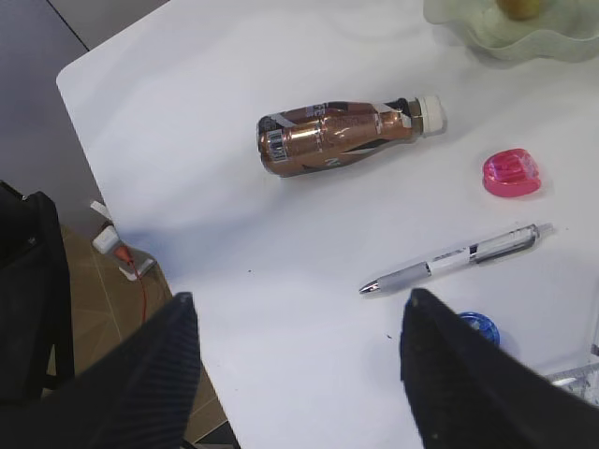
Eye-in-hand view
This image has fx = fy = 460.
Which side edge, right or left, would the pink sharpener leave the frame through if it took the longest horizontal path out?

left

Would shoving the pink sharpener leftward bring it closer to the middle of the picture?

yes

